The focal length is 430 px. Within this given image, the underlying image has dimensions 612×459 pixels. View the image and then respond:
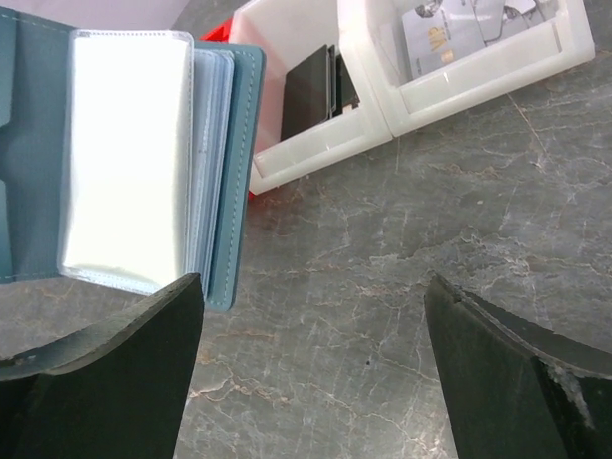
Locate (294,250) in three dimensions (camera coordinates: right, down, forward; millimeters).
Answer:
(-9, 16, 327)

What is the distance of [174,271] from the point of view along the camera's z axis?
6.79 inches

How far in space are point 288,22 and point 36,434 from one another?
0.40 metres

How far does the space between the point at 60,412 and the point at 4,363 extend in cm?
1.9

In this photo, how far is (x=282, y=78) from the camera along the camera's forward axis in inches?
16.81

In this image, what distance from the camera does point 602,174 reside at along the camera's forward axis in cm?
22.3

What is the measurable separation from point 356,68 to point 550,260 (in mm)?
163

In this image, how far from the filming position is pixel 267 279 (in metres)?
0.33

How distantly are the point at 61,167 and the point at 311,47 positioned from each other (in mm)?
300

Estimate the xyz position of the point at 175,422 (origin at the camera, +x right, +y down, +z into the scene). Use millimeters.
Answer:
(-36, 53, 118)

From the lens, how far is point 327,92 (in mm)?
371

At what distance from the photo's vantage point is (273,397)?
0.28 meters

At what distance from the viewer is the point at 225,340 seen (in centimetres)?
32.4

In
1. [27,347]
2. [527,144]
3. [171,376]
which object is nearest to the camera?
[171,376]

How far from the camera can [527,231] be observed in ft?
0.76

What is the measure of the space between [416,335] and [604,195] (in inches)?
4.84

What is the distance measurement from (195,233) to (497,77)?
0.20 m

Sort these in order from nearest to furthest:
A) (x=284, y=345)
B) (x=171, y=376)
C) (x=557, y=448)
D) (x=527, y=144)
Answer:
(x=557, y=448) < (x=171, y=376) < (x=527, y=144) < (x=284, y=345)

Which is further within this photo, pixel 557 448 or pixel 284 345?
pixel 284 345

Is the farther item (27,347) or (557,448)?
(27,347)

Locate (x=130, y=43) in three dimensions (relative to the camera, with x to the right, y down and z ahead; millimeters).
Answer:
(-65, -69, 162)

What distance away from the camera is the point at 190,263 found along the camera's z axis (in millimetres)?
175

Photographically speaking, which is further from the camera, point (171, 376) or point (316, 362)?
point (316, 362)
